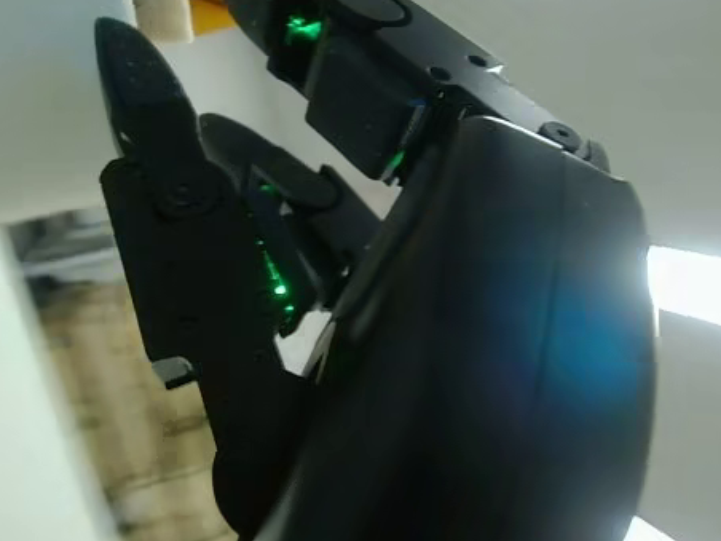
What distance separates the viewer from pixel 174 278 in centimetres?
7.1

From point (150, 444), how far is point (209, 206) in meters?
3.43

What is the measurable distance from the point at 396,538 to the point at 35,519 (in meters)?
0.48

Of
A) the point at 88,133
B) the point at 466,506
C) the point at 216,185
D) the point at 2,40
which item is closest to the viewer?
the point at 466,506

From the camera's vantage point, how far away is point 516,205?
6.5 centimetres

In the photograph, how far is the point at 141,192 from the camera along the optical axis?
2.90 inches

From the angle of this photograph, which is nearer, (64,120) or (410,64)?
(410,64)

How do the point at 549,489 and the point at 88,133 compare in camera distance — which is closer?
the point at 549,489

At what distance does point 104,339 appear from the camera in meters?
2.75

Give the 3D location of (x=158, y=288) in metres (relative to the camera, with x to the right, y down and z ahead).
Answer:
(-0.030, 0.003, 0.070)

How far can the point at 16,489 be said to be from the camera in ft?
1.24

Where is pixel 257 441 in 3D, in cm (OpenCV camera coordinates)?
(-1.4, 2.4, 6.8)

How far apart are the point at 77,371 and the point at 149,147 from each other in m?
3.09

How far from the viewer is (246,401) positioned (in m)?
0.07

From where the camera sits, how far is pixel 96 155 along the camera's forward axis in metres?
0.13

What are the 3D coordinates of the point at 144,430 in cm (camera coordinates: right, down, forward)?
(-136.5, 100.7, 300.5)

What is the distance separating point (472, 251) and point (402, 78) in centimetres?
4.3

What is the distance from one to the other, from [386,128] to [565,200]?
1.43 inches

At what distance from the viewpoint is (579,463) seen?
58 millimetres

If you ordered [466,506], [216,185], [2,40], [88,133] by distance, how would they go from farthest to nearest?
1. [88,133]
2. [2,40]
3. [216,185]
4. [466,506]

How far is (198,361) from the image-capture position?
0.227ft

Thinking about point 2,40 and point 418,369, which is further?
point 2,40
